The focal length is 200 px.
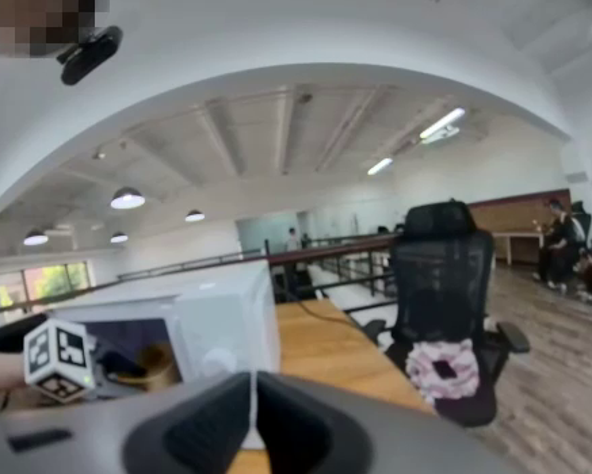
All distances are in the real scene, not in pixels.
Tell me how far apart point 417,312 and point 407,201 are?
4895 mm

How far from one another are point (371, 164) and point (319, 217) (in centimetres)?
205.1

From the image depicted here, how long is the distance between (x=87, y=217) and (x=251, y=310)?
20.765 ft

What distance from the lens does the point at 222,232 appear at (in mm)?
5242

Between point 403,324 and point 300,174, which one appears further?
point 300,174

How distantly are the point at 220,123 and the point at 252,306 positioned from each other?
4252 millimetres

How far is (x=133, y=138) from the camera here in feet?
9.07

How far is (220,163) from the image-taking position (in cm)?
472.8

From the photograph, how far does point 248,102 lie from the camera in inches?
126.79

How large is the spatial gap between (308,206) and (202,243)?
305.1 centimetres

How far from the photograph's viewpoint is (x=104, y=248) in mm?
4036

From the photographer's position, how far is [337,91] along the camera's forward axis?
3.13 m

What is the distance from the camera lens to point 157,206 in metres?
4.96

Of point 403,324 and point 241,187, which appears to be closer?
point 403,324

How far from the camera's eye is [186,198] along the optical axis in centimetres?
518.1

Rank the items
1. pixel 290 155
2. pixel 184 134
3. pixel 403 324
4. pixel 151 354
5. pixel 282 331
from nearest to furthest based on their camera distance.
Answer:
1. pixel 151 354
2. pixel 282 331
3. pixel 403 324
4. pixel 184 134
5. pixel 290 155

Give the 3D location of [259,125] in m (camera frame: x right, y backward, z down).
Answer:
(-0.660, -3.902, -2.272)

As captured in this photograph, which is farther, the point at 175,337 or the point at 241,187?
the point at 241,187

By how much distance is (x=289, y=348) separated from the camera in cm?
51.4

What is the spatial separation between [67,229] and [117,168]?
7.634ft

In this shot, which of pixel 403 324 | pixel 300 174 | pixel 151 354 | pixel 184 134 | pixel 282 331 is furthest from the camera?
pixel 300 174

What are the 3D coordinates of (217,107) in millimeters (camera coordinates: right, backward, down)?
(-1248, -3131, -2291)

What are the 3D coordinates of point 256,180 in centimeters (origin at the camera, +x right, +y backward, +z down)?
(-105.9, -562.1, -159.4)
